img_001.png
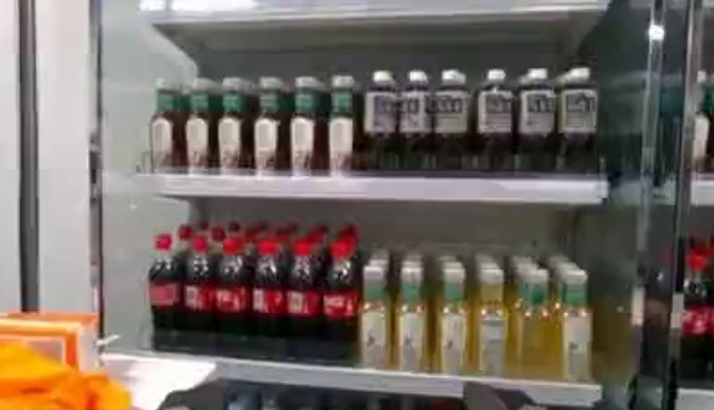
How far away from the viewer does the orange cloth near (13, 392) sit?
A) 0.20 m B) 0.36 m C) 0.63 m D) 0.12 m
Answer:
C) 0.63 m
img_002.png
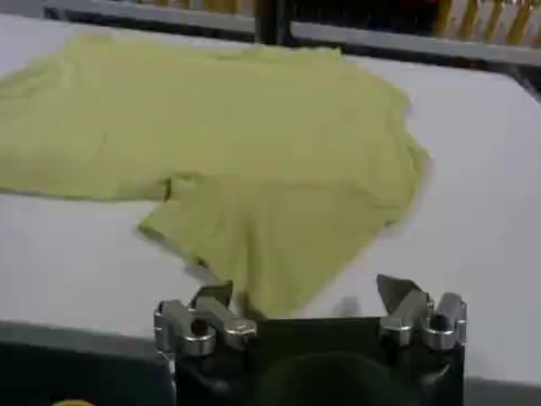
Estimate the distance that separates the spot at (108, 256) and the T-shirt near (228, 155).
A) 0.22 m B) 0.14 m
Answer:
B) 0.14 m
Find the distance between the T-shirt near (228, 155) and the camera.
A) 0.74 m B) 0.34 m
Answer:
B) 0.34 m
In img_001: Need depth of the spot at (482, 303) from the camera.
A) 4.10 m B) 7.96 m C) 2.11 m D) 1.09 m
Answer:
D) 1.09 m
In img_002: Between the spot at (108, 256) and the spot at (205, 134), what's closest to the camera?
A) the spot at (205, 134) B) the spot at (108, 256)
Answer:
B) the spot at (108, 256)
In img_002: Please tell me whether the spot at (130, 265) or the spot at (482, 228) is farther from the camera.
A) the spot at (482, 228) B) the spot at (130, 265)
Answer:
A) the spot at (482, 228)
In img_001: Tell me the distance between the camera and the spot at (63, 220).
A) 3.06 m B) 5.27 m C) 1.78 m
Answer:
C) 1.78 m
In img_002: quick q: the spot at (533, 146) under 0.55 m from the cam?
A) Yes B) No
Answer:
A) Yes
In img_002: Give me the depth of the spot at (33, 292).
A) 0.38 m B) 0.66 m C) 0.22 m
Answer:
C) 0.22 m
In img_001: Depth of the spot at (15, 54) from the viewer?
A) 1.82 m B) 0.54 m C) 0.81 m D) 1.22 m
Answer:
A) 1.82 m
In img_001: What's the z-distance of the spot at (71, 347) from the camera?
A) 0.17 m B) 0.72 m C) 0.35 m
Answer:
B) 0.72 m
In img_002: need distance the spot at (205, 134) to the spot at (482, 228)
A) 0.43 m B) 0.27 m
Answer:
B) 0.27 m
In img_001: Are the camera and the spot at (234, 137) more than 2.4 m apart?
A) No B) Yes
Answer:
A) No
